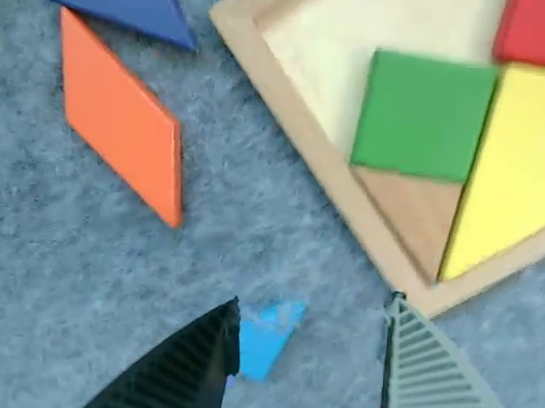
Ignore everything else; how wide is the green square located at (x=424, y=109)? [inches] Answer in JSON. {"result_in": 1.4}
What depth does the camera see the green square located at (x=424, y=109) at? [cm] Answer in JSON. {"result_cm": 13.7}
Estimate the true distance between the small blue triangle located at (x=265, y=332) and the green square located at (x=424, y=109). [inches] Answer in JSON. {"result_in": 3.4}
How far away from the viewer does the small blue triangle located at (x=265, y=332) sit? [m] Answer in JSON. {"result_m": 0.160}
